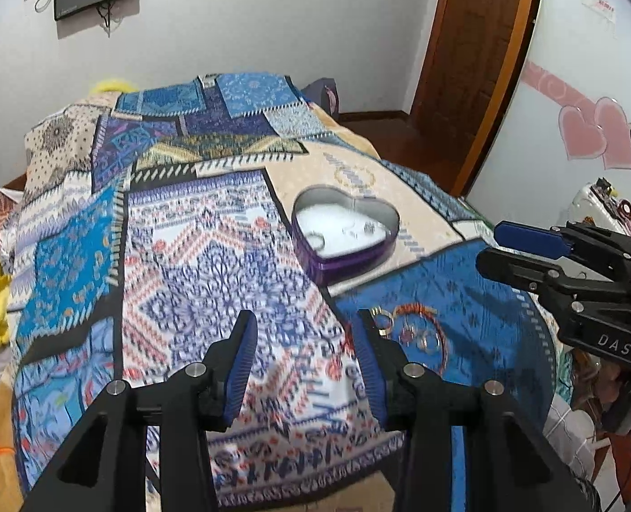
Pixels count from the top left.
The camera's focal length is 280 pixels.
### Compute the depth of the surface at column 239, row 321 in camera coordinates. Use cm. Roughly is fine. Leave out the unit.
11

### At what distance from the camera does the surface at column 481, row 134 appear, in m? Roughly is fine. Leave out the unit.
0.96

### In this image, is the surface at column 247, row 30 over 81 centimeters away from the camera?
Yes

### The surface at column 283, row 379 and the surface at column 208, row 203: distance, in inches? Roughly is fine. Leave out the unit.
8

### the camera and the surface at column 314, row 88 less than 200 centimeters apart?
Yes

